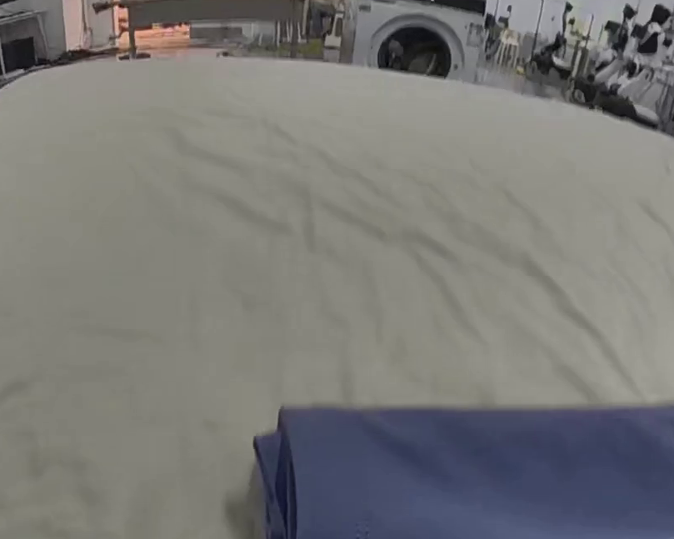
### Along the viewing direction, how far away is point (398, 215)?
I'd estimate 14.4 inches.

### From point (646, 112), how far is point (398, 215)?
I'd say 215.3 inches.

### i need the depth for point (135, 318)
The camera is 9.0 inches from point (135, 318).

